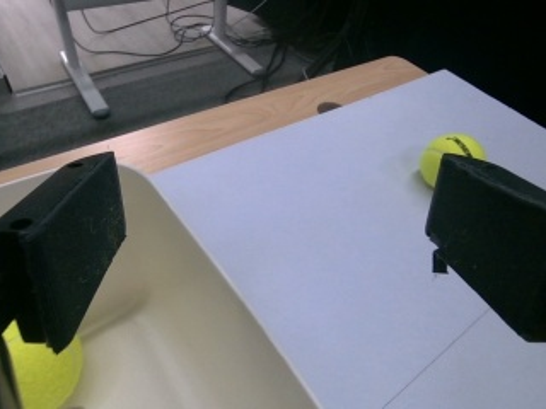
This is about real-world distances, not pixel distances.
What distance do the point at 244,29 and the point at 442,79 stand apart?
1.83 meters

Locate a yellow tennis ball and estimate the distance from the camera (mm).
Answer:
(43,372), 208 mm

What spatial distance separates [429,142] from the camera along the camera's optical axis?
0.51 m

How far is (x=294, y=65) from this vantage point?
2.00 m

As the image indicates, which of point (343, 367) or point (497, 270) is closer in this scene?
point (497, 270)

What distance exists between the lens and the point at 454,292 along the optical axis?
35.2cm

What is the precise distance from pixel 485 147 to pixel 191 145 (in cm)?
40.1

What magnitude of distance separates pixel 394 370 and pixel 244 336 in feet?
0.59

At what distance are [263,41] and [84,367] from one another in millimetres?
2160

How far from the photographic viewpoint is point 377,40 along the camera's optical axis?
156.0cm

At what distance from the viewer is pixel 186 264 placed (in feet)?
0.64

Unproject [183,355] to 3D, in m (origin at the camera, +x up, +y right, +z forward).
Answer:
(-0.110, -0.065, 0.265)

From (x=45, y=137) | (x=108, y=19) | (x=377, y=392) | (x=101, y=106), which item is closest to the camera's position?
(x=377, y=392)

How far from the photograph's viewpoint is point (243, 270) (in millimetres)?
327

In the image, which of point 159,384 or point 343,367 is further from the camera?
point 343,367

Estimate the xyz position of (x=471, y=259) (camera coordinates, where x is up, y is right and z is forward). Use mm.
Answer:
(-13, 45, 86)

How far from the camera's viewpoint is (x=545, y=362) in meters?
0.32

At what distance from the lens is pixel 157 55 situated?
188.0 centimetres
